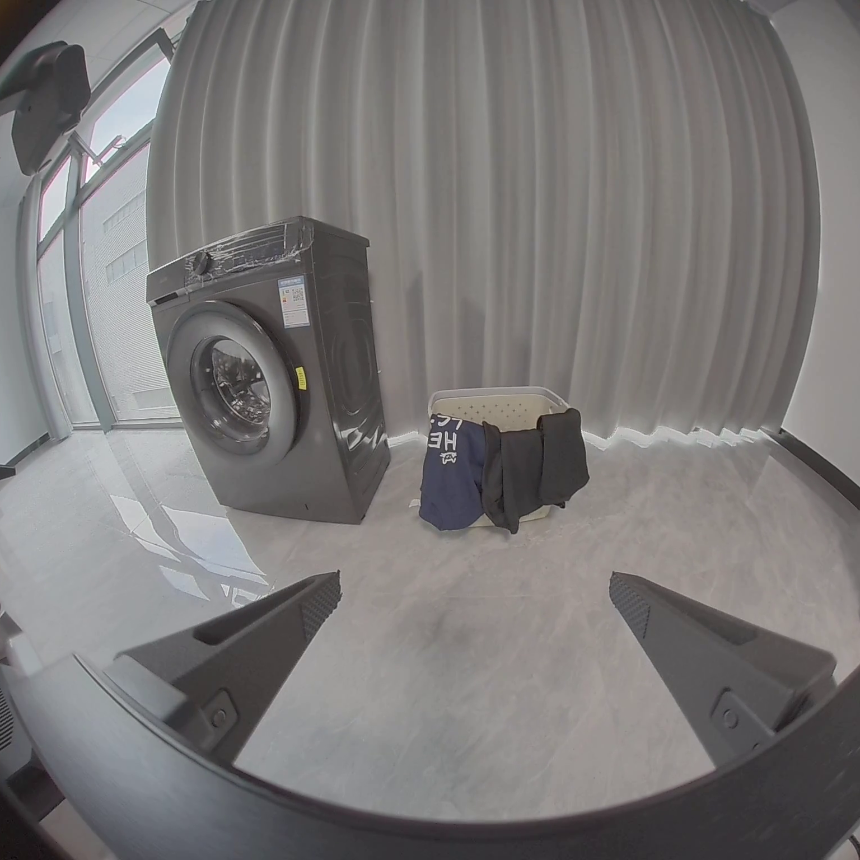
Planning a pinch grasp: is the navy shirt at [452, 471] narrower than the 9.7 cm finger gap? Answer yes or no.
No
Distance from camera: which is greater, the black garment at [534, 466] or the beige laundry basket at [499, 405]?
The beige laundry basket
